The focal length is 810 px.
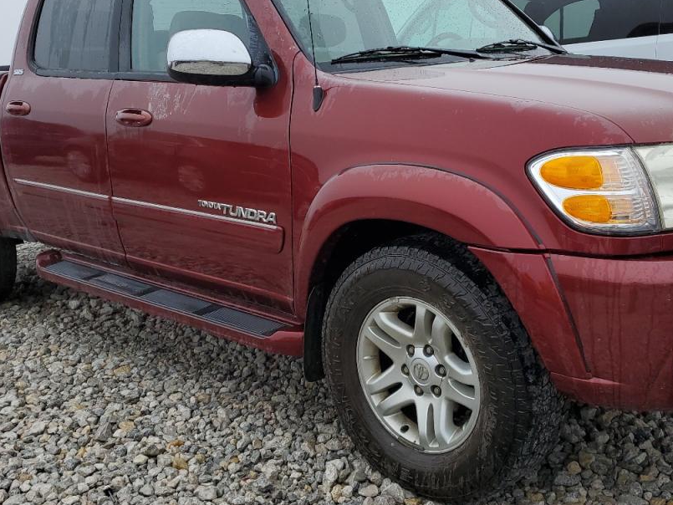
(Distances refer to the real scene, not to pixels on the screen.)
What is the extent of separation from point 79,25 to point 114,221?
3.22 ft

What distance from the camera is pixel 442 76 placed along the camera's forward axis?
8.26 feet

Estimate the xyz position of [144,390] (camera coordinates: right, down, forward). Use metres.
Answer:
(-0.82, 0.59, 3.57)

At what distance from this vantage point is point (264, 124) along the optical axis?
274 centimetres

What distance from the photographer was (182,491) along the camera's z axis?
109 inches

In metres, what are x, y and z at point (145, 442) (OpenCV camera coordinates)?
(-0.71, 0.71, 3.12)

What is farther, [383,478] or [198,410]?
[198,410]

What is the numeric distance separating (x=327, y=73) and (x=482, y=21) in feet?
3.28

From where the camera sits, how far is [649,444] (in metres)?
2.81

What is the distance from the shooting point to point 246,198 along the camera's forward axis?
9.31 feet

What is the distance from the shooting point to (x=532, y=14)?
622 cm

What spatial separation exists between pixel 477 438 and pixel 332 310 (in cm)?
61

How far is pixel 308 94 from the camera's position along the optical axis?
2633 millimetres

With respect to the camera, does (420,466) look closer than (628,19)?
Yes

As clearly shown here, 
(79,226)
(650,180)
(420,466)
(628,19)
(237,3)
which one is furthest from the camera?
(628,19)

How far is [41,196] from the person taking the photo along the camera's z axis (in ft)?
12.8

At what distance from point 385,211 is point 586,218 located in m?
0.60

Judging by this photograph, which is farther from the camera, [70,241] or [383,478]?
[70,241]

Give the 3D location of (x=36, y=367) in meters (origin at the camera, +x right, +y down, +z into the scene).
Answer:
(-1.40, 0.54, 3.93)

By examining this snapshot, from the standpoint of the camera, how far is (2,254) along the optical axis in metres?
4.69

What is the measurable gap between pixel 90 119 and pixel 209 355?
3.97ft

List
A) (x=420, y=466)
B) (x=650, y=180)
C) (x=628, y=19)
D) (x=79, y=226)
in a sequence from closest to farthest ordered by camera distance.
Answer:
(x=650, y=180) → (x=420, y=466) → (x=79, y=226) → (x=628, y=19)

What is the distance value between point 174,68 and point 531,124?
1276 mm
